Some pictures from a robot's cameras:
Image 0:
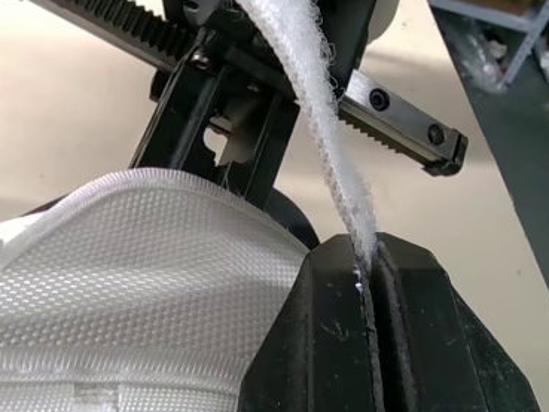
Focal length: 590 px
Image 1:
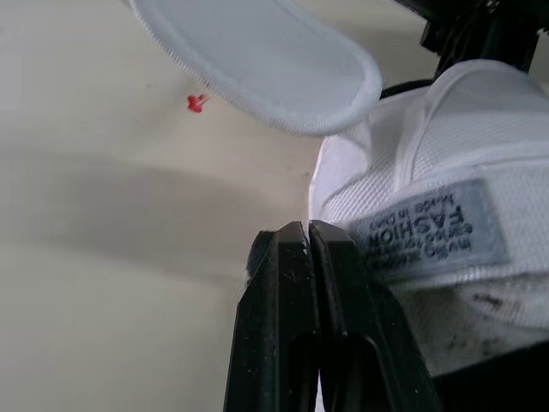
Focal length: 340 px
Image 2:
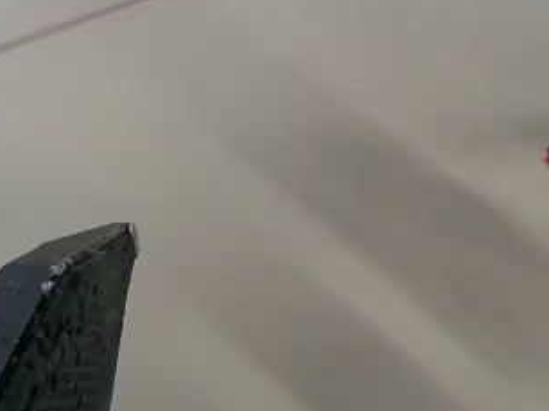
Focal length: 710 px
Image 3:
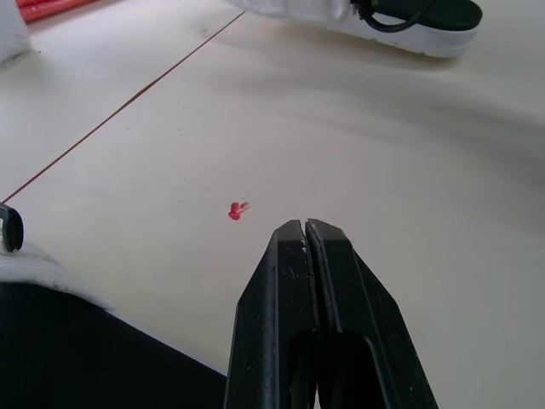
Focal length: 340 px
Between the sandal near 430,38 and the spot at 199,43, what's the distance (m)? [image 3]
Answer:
0.212 metres
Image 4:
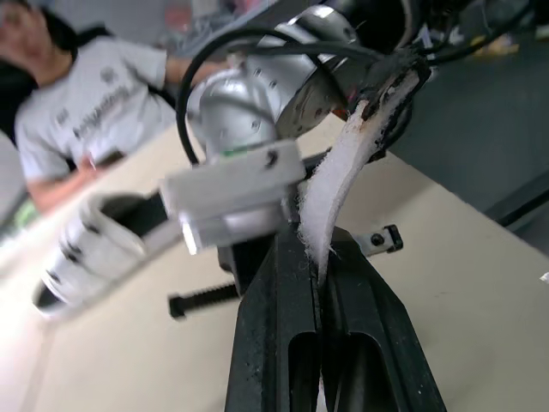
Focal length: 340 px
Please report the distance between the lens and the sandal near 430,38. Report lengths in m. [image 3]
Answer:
0.271 metres
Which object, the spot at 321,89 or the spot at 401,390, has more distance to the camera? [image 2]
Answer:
the spot at 321,89
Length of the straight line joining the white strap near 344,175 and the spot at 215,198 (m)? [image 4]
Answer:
0.063 metres
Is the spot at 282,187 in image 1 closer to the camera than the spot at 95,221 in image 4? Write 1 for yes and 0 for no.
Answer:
1
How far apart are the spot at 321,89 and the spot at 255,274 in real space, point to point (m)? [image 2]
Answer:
0.076 metres
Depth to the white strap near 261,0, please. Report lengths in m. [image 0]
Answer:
0.074 metres
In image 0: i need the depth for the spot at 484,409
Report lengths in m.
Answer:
0.059 metres
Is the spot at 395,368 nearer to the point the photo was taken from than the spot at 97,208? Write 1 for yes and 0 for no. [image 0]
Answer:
1
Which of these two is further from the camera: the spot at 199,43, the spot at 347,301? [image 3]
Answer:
the spot at 199,43
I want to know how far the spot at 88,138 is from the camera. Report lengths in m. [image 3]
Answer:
0.239 metres
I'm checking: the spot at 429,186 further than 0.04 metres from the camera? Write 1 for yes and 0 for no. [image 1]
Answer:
1
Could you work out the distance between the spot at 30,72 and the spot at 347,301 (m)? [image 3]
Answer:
0.364 metres
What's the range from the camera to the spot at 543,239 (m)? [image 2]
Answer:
0.188 metres
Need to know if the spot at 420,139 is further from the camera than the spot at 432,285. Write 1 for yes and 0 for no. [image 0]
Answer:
1
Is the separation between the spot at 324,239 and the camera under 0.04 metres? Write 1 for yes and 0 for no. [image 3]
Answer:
0
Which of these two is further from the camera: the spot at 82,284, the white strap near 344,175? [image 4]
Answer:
the spot at 82,284
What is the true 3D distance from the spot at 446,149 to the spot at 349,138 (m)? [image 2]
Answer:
0.030 metres
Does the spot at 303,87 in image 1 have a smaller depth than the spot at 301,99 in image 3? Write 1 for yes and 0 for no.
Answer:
1
